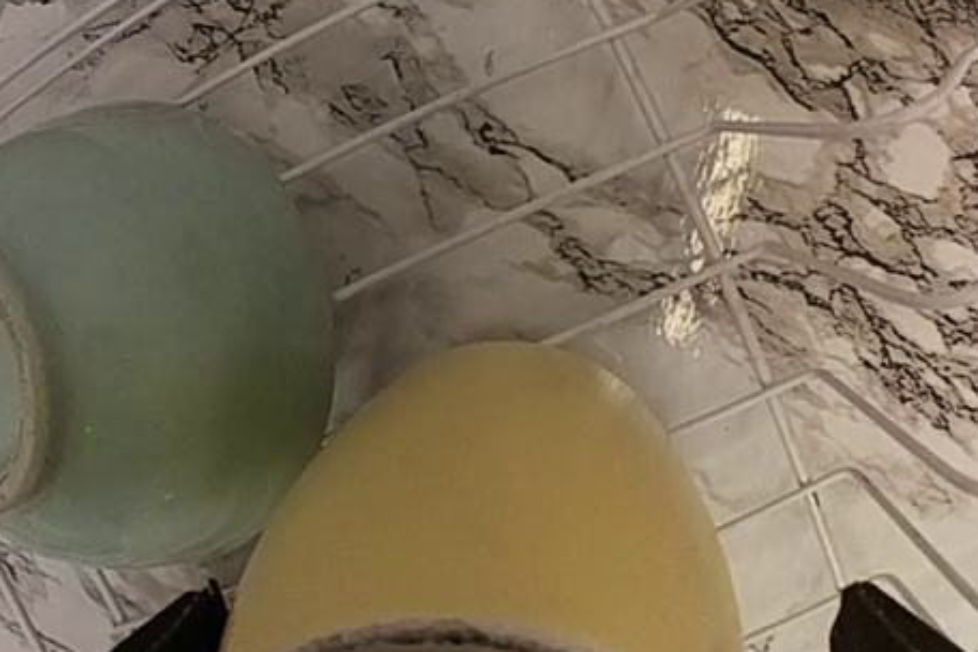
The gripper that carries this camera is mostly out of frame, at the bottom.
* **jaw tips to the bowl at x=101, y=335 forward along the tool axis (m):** 0.036
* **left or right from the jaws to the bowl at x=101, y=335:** left
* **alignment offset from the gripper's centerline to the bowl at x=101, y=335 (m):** 0.076 left; 0.027 up
